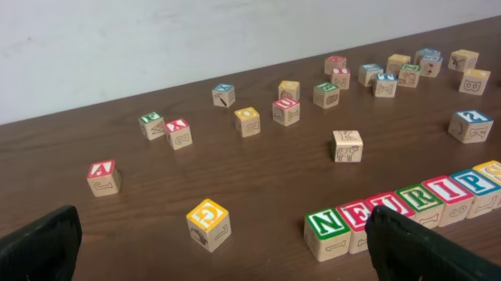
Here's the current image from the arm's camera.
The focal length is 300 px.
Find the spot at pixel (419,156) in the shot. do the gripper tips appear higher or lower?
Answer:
lower
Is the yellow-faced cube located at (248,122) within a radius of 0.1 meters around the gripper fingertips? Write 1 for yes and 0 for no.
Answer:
0
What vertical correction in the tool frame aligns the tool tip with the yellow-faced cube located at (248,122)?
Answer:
down by 0.118 meters
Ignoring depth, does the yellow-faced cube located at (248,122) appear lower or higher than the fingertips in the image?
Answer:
higher
